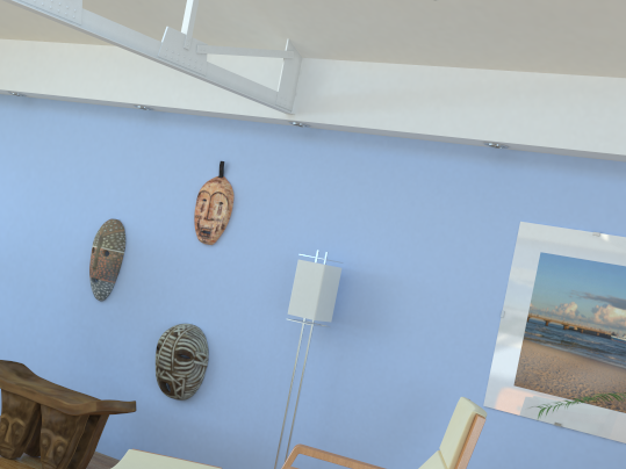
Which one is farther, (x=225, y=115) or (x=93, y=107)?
(x=93, y=107)

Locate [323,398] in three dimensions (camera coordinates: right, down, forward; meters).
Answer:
(0.06, 0.90, 5.63)

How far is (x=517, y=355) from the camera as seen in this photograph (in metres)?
5.06

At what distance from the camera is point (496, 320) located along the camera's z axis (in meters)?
5.15

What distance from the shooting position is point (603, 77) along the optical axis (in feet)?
15.8

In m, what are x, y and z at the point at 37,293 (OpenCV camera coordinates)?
(-1.87, 0.40, 6.94)

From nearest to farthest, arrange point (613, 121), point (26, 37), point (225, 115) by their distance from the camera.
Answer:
1. point (613, 121)
2. point (225, 115)
3. point (26, 37)

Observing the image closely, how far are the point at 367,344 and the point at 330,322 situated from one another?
27 cm

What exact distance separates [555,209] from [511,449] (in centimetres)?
119

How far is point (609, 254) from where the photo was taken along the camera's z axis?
4886mm

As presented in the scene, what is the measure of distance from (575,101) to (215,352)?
254cm

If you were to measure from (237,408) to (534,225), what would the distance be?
6.67 feet

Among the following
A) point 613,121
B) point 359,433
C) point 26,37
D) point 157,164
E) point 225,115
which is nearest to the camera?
point 613,121

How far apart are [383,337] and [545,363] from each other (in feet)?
2.95

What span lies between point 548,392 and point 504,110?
1.38 meters

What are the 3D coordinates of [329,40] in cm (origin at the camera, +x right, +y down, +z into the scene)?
(8, -102, 547)

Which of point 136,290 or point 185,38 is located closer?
point 185,38

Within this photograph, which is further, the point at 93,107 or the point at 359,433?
the point at 93,107

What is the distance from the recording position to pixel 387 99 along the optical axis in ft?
17.8

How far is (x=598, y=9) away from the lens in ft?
14.4

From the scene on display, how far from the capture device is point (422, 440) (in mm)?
5283

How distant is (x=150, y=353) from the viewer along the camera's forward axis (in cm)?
634

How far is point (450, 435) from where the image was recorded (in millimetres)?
4553
